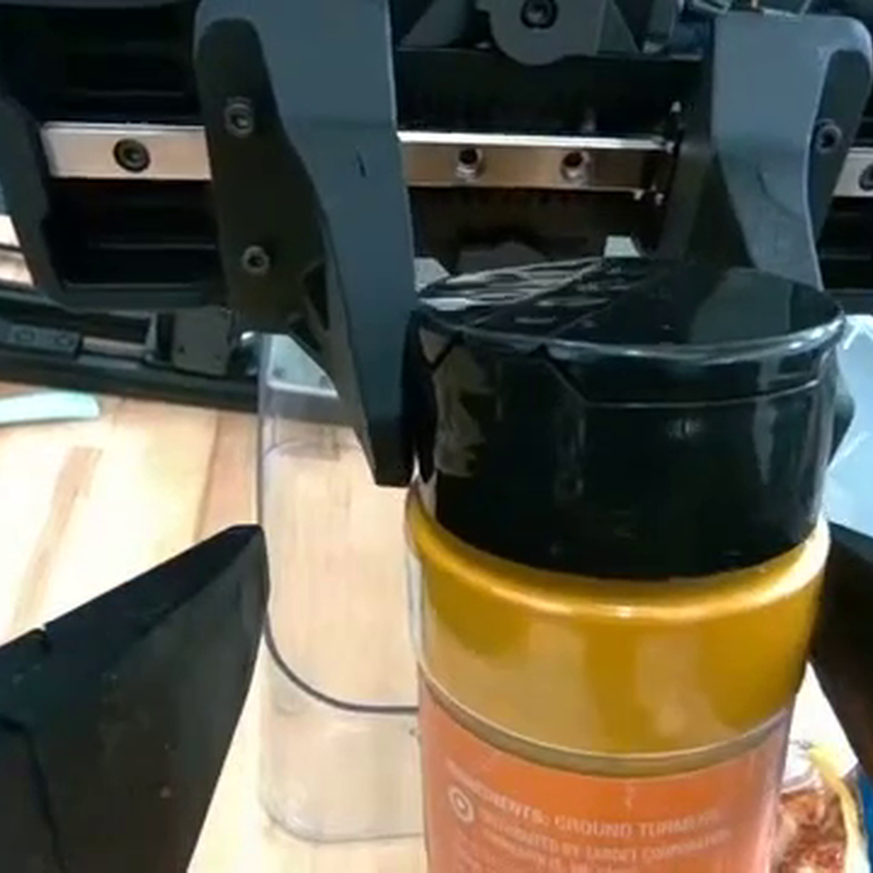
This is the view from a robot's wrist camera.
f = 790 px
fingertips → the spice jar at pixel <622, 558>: 38 millimeters.
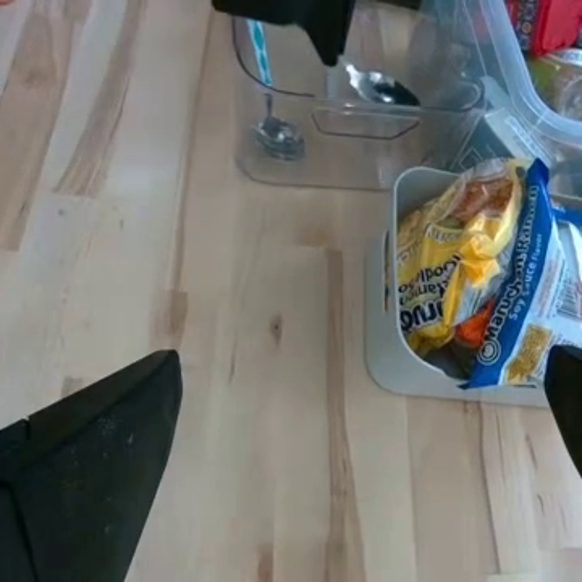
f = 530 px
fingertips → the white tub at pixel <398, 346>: 204 millimeters.
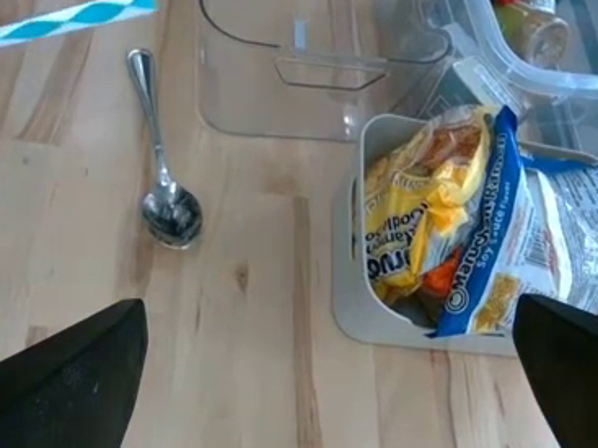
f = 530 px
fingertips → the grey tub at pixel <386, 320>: 211 millimeters.
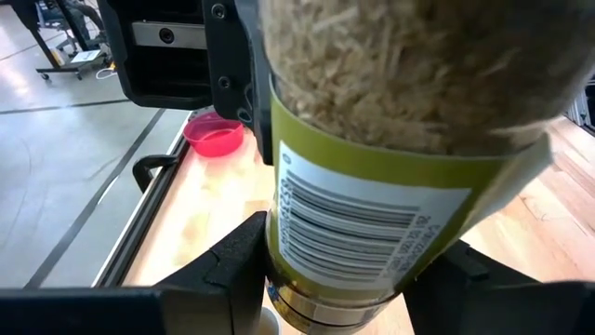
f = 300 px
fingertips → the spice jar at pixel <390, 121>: 71 millimeters.
